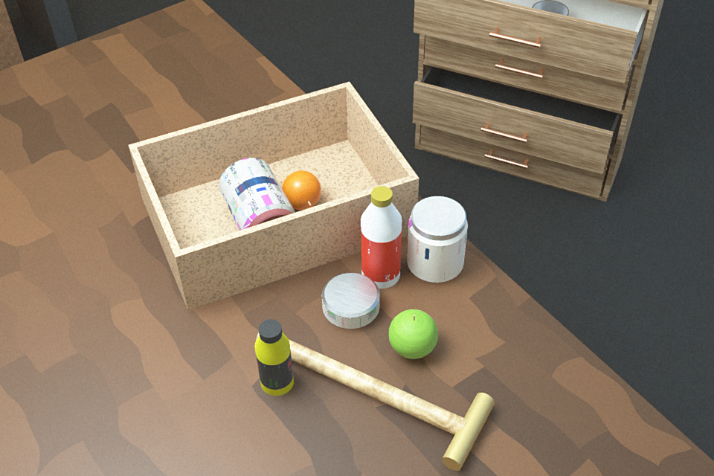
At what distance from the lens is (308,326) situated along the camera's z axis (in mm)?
1343

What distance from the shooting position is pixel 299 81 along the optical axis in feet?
9.969

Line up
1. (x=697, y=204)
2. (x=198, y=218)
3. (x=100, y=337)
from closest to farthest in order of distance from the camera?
1. (x=100, y=337)
2. (x=198, y=218)
3. (x=697, y=204)

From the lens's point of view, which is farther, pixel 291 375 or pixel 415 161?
pixel 415 161

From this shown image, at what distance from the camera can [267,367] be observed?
1.216 meters

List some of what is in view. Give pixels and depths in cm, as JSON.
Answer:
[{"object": "bottle", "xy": [381, 239], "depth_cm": 130.9}]

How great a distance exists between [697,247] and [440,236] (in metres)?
1.443

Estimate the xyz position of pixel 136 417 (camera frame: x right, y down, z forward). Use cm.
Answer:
(-29.9, 24.3, 124.2)

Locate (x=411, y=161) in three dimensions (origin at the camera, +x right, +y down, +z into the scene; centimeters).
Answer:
(16.5, -23.2, 276.6)

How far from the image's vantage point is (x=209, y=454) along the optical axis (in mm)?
1202

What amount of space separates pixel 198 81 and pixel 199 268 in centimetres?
55.4

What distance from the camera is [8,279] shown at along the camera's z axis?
4.638ft

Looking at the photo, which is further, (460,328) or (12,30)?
(12,30)

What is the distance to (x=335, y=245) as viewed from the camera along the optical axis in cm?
140.5

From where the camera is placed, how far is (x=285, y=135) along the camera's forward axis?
1.551 metres

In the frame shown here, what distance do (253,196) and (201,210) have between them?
14.5 centimetres

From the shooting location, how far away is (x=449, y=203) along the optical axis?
1.360 m

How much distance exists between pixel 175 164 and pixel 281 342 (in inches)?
17.26
